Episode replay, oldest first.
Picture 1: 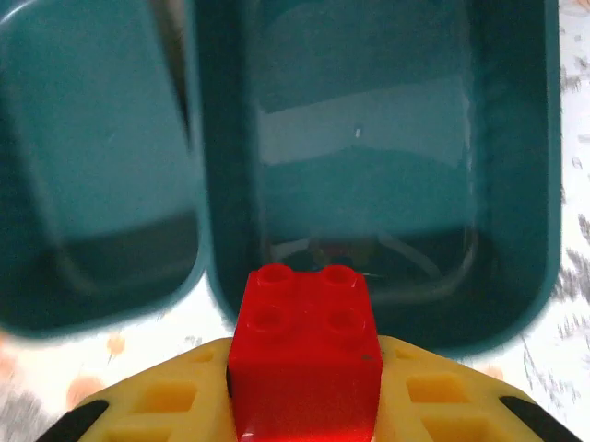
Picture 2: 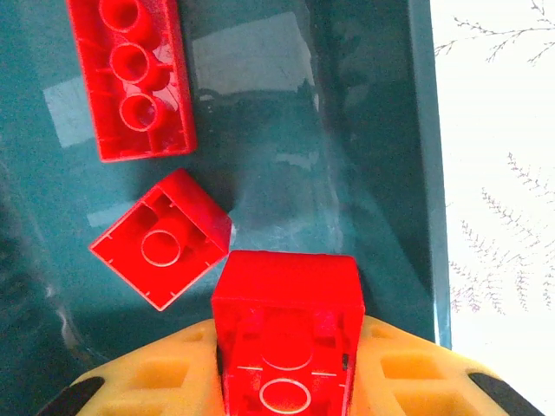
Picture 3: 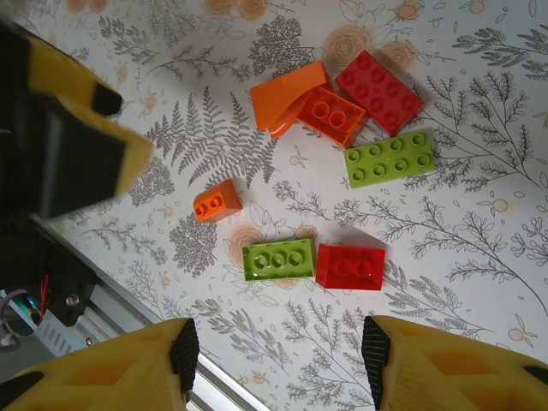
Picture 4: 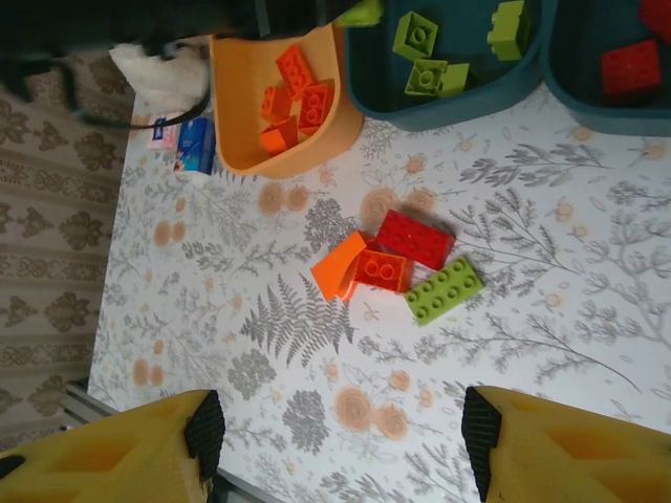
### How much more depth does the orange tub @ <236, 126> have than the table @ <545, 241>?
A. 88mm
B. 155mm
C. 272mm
B

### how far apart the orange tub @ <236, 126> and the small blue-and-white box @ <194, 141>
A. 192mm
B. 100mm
B

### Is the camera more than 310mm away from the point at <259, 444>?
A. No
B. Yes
B

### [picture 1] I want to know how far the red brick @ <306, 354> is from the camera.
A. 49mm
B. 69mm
B

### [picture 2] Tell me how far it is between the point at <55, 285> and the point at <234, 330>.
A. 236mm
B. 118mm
B

